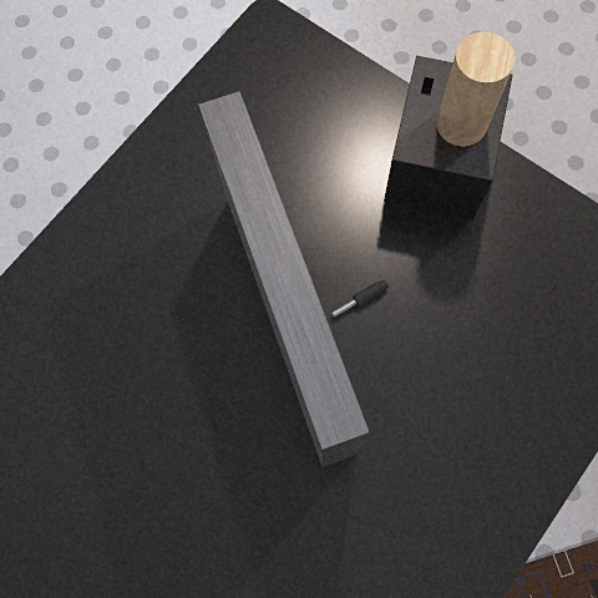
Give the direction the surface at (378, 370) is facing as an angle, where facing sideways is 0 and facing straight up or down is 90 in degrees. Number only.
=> 90
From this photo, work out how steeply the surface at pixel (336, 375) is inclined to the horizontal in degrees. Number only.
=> 0
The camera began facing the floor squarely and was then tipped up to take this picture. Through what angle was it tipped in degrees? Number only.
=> 17
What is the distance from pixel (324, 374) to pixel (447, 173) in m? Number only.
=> 0.168
